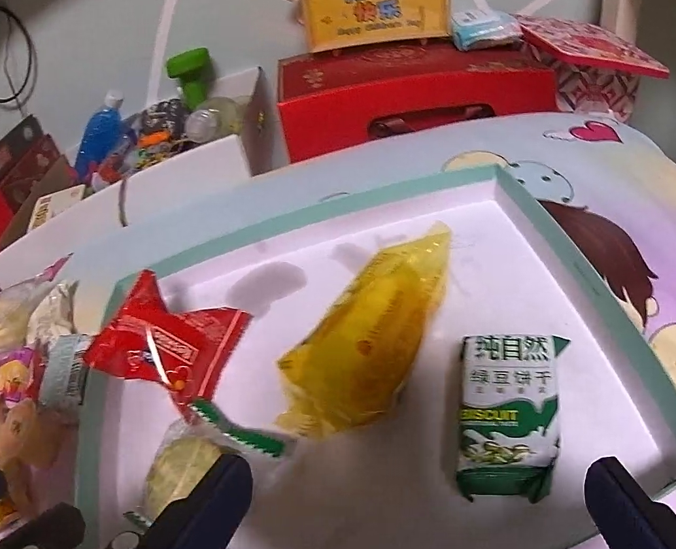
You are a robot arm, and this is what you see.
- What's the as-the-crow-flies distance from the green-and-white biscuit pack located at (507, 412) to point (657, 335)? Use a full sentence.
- Taking depth into account, the green-and-white biscuit pack located at (507, 412) and point (657, 335) are 11.1 cm apart.
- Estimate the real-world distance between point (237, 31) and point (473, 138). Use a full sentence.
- Measured point to point, point (237, 31) and point (473, 138) are 45.1 cm apart.
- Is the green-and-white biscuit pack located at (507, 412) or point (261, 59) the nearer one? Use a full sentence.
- Measured from the camera, the closer of the green-and-white biscuit pack located at (507, 412) and point (261, 59) is the green-and-white biscuit pack located at (507, 412).
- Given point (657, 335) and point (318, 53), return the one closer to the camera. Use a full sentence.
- Measured from the camera, the closer of point (657, 335) and point (318, 53) is point (657, 335).
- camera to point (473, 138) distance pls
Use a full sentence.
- The range from the camera to point (473, 138) is 34.8 cm.
